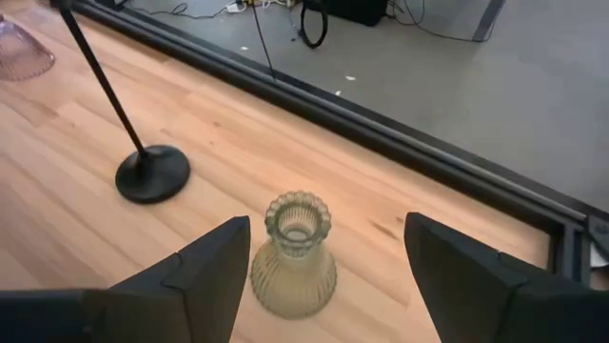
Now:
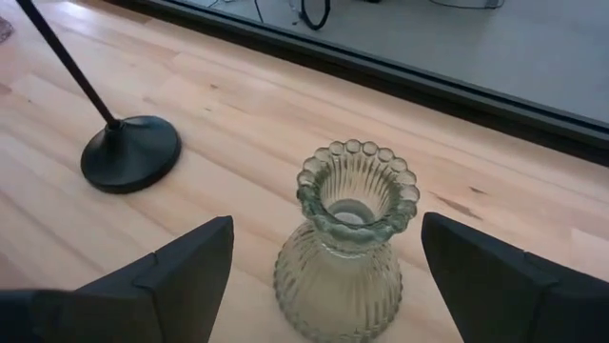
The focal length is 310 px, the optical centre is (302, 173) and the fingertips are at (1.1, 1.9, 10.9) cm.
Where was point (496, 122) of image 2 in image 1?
[427, 170]
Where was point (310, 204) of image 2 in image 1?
[271, 227]
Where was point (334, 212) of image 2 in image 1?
[288, 231]
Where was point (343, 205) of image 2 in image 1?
[294, 227]
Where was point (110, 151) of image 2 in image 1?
[139, 172]
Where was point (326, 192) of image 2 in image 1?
[282, 221]
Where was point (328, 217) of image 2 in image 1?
[281, 235]
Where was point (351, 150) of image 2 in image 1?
[299, 197]
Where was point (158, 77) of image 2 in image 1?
[172, 112]
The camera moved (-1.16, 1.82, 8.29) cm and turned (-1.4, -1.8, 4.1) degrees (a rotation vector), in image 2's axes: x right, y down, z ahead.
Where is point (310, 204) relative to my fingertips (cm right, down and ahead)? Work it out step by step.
Match in image 1: (271, 227)
Lens distortion: small
Without the rotation = (271, 227) rotated by (1.4, 1.8, -4.1) degrees = (285, 221)
Shift in x = 285 - 310 = -25 px
Pixels from centre = 285 - 302 = -17 px
Depth = (focal length · move right - pixels from centre · move ahead) / shift = (310 · (-1.16) - (-17) · 8.29) / (-25) = (-359.6 - (-140.93)) / (-25) = -218.67 / (-25) = 8.7 cm
Right of the camera = (x - centre x) · depth / focal length = (310 - 302) · 8.7 / 310 = 0.2 cm
Down from the camera = (y - centre y) · depth / focal length = (204 - 173) · 8.7 / 310 = 0.9 cm
From the fingertips = (right, down, depth) - fingertips = (0.2, 0.9, 8.7) - (1.1, 1.9, 10.9) = (-0.9, -1.0, -2.2) cm
Between the fingers? maybe
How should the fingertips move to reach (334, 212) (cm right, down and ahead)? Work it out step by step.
Match in image 1: (288, 231)
Lens distortion: small
Without the rotation = (288, 231) rotated by (1.4, 1.8, -4.1) degrees = (302, 224)
Shift in x = 302 - 334 = -32 px
Pixels from centre = 302 - 302 = 0 px
Depth = (focal length · move right - pixels from centre · move ahead) / shift = (310 · (-1.16) - 0 · 8.29) / (-32) = (-359.6 - 0) / (-32) = -359.6 / (-32) = 11.2 cm
Right of the camera = (x - centre x) · depth / focal length = (334 - 302) · 11.2 / 310 = 1.2 cm
Down from the camera = (y - centre y) · depth / focal length = (212 - 173) · 11.2 / 310 = 1.4 cm
From the fingertips = (right, down, depth) - fingertips = (1.2, 1.4, 11.2) - (1.1, 1.9, 10.9) = (0.1, -0.5, 0.3) cm
Between the fingers? yes
